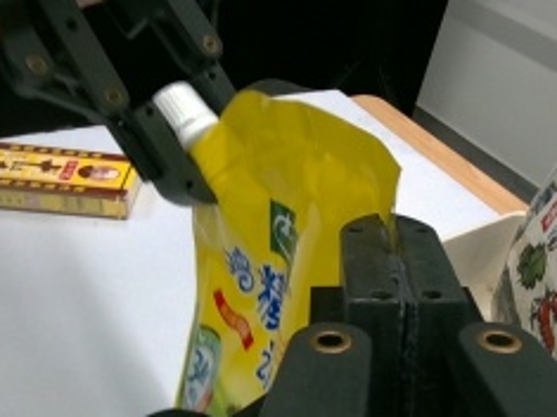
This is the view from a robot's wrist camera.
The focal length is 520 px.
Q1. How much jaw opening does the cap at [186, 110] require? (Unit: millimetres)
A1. Side to side, the width of the cap at [186, 110] is about 14 millimetres.

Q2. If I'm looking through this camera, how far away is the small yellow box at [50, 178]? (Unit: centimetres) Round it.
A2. From the viewpoint of this photo, the small yellow box at [50, 178] is 40 centimetres away.

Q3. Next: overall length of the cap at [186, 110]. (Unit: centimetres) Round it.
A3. The longest visible dimension of the cap at [186, 110] is 2 centimetres.

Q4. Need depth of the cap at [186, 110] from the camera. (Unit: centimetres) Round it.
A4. Relative to the camera, the cap at [186, 110] sits at a depth of 17 centimetres.

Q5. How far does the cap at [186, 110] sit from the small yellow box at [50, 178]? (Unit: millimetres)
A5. Measured point to point, the small yellow box at [50, 178] and the cap at [186, 110] are 288 millimetres apart.

